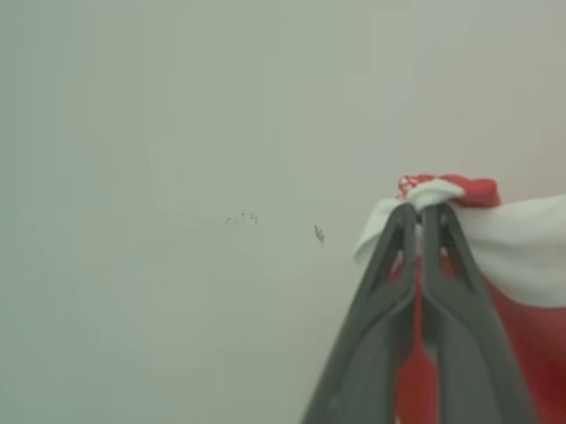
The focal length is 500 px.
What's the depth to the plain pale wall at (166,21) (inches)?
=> The depth is 9.5 inches.
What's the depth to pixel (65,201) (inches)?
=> The depth is 10.0 inches.
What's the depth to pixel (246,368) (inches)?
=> The depth is 10.9 inches.
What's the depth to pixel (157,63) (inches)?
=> The depth is 9.7 inches.
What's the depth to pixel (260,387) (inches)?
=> The depth is 11.0 inches.
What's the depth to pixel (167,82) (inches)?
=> The depth is 9.7 inches.
